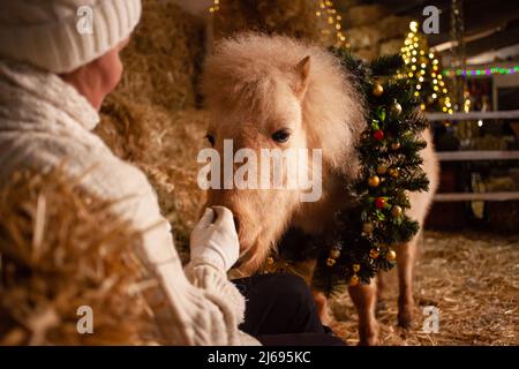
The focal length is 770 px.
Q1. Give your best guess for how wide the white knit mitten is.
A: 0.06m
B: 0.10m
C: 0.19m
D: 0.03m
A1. B

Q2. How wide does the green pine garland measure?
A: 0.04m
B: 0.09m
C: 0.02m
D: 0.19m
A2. D

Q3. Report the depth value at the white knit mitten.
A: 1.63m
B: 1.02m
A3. A

